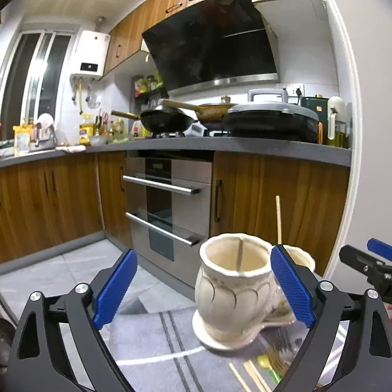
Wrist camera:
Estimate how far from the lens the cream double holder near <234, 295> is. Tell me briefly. From the viewpoint of this photo, the cream double holder near <234, 295> is 158 mm away.
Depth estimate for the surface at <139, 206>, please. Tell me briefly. From where the picture was taken, the surface at <139, 206> is about 971 mm away.
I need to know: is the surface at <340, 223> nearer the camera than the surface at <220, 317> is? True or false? False
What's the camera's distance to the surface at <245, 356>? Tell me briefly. From the viewpoint of this photo, the surface at <245, 356> is 178 mm away.
